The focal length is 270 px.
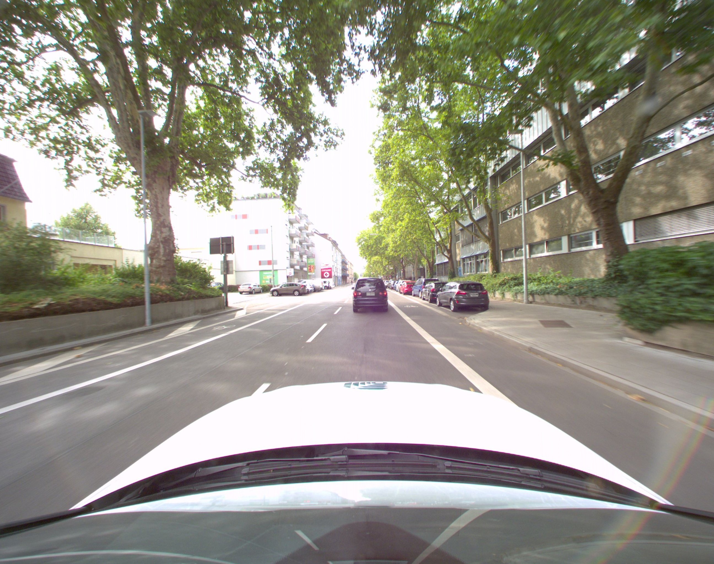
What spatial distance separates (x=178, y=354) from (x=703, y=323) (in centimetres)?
998

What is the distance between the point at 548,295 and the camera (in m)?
12.2

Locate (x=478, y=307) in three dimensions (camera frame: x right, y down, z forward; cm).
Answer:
(543, 125, 1249)

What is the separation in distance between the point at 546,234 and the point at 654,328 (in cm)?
1799

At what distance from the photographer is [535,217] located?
21378mm

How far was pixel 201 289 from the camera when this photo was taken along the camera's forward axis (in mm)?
15192

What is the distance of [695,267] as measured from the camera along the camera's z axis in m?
4.29

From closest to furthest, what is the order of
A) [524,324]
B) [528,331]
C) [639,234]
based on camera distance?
[528,331] < [524,324] < [639,234]

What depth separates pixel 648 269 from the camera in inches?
194

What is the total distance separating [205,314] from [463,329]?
13.6 metres

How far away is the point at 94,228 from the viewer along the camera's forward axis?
34811mm

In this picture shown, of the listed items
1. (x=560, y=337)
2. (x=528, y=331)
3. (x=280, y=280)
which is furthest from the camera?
(x=280, y=280)

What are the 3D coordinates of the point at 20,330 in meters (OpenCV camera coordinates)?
(-8.99, 1.30, 7.03)

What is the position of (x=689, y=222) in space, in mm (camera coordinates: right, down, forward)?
(13939, -2434, 11386)

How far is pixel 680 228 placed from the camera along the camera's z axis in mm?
11665

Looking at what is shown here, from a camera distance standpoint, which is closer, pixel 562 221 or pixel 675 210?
pixel 675 210

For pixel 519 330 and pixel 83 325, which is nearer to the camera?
pixel 519 330

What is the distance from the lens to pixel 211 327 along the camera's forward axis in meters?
10.6

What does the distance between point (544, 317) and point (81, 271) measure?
19970 mm

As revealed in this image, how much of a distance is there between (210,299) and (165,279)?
248 cm

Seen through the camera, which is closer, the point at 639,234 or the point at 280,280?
the point at 639,234

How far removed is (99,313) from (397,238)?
2476cm

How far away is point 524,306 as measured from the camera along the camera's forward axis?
12.2 metres
